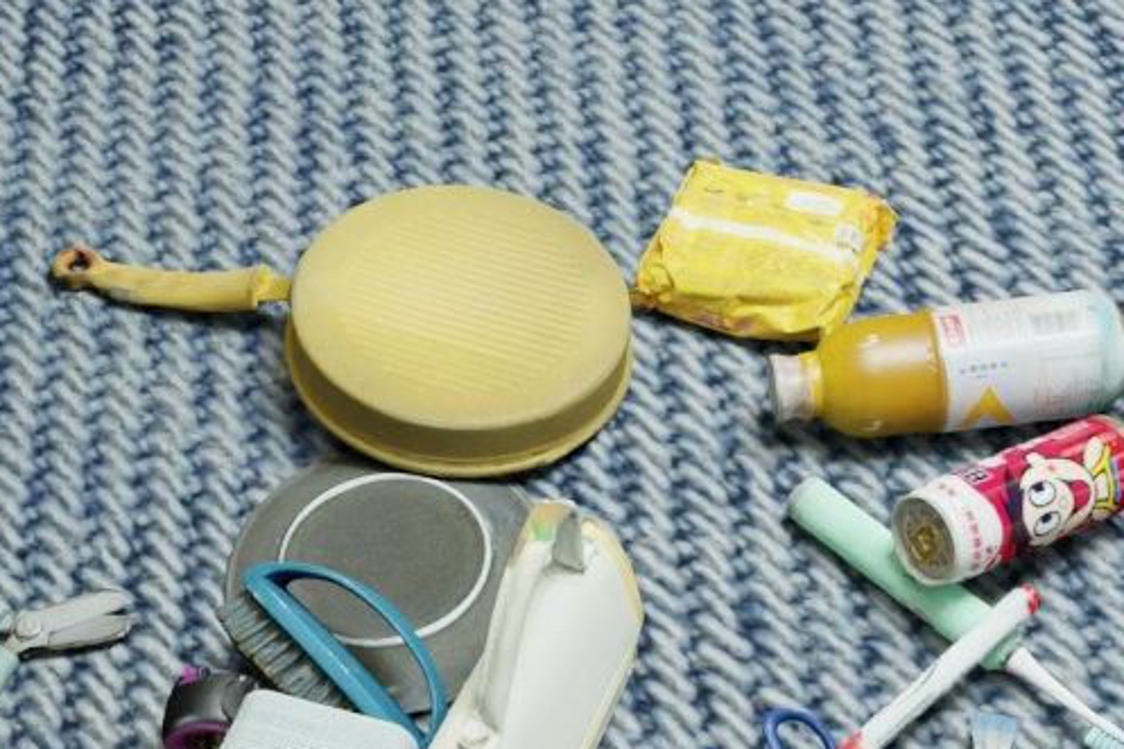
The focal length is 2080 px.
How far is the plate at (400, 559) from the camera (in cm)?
110.9
